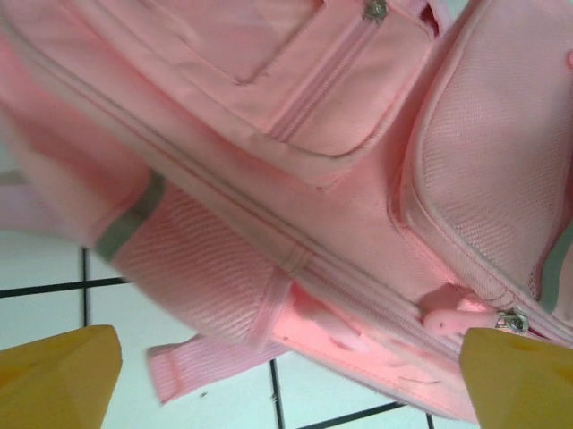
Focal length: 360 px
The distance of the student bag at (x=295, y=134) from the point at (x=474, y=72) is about 11.4 cm.
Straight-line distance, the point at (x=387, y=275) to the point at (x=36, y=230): 18.7 cm.
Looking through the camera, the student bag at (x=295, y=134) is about 14.2 cm away.
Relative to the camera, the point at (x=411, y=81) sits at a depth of 16.4 cm.
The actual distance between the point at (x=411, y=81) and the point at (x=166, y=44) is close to 11.0 cm.
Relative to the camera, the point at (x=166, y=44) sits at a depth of 14.4 cm.
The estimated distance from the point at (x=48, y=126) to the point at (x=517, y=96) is 23.7 cm.
